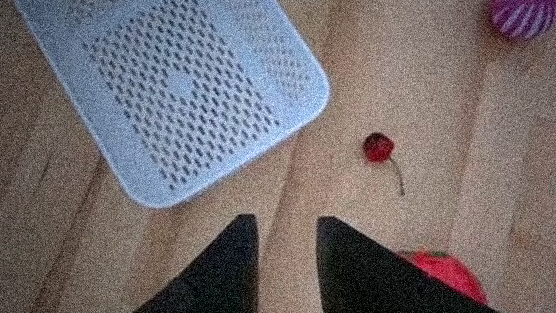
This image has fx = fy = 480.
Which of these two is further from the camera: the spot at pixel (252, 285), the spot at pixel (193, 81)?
Farther: the spot at pixel (193, 81)
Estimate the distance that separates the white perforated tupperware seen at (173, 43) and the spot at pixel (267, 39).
Straight line: 3.4 inches.
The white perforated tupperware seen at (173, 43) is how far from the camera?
I'd say 15.6 inches.
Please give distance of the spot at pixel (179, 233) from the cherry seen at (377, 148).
It comes to 6.6 inches.
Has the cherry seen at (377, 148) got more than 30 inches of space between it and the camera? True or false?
false
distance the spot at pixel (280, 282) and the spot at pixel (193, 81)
Close to 6.9 inches.
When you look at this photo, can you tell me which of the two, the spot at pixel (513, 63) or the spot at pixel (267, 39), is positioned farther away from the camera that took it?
The spot at pixel (513, 63) is the more distant one.
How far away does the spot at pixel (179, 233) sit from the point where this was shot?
14.4 inches.
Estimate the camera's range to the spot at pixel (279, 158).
Its depth is about 15.3 inches.
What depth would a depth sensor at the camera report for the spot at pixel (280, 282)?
The spot at pixel (280, 282) sits about 14.5 inches away.
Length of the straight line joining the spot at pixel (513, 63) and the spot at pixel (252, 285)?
I'd say 16.4 inches.
